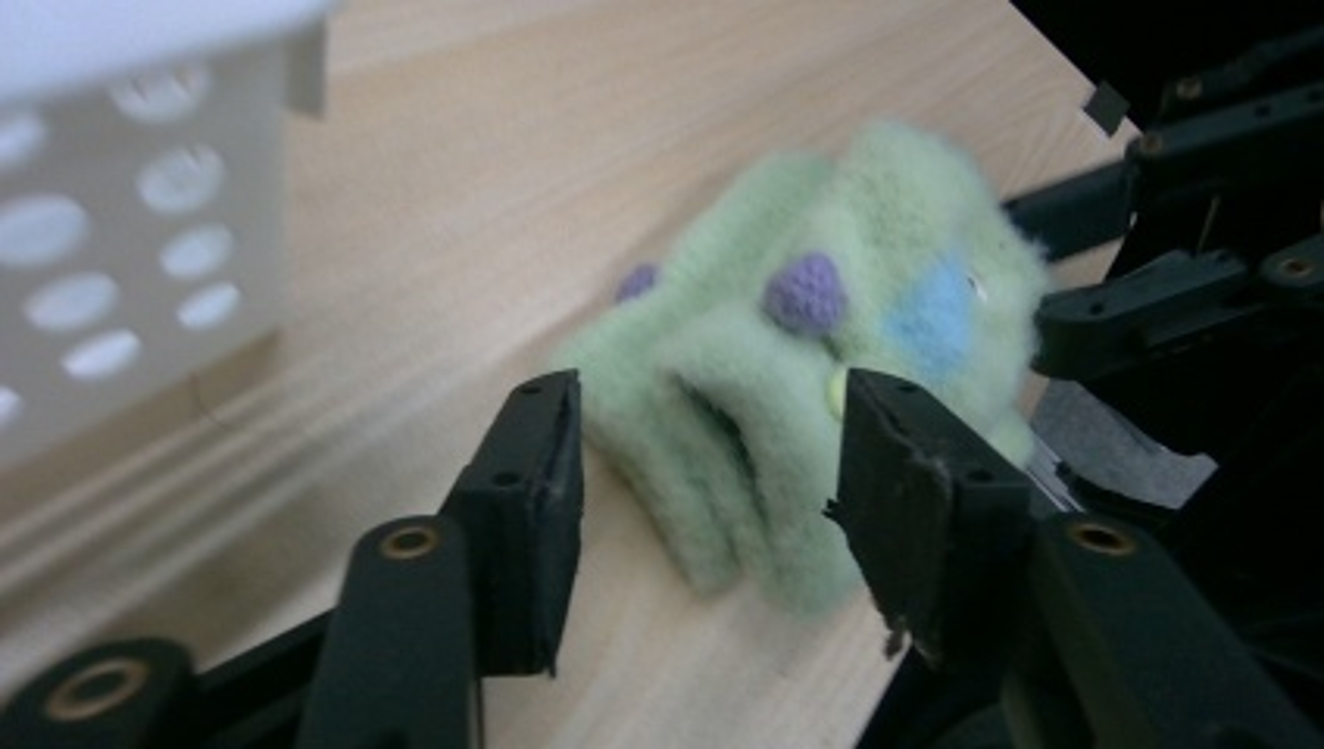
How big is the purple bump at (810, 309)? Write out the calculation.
Physical size ≈ 1.6 cm
Edge pixels: (787, 264), (824, 336)
Apparent size = √((824 − 787)² + (336 − 264)²) = 81 px
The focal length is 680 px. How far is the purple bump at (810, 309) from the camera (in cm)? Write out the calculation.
Depth = focal length × physical size / apparent size = 680 × 1.6 / 81 = 13.4 cm
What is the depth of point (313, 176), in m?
0.15
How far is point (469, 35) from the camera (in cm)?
18.6
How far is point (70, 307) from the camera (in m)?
0.08
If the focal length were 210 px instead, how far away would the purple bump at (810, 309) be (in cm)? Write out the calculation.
Depth = focal length × physical size / apparent size = 210 × 1.6 / 81 = 4.1 cm
